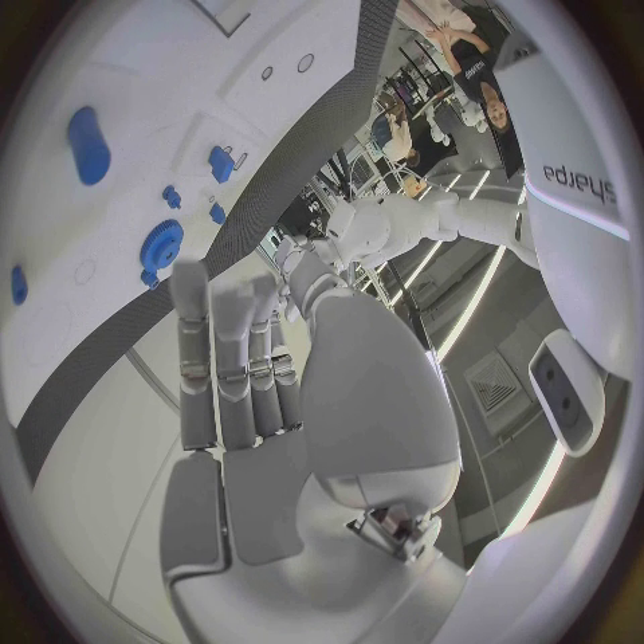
greater camera distance (point (x=466, y=282), the gear located at (x=161, y=247)): point (x=466, y=282)
point (x=443, y=278) depth from viewpoint (meters): 3.03
depth reading for point (x=157, y=301) (meters): 0.26
closer to viewer point (x=193, y=158) vs point (x=266, y=163): point (x=193, y=158)
